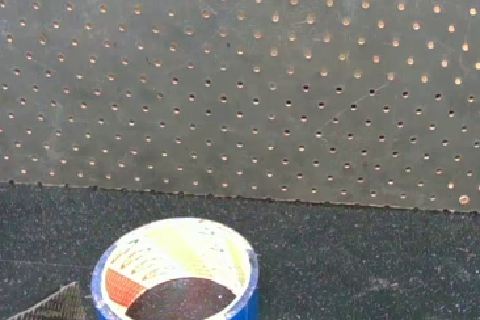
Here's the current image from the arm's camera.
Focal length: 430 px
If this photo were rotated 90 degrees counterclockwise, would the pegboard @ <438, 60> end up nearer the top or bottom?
top

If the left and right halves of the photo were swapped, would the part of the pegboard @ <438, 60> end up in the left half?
yes

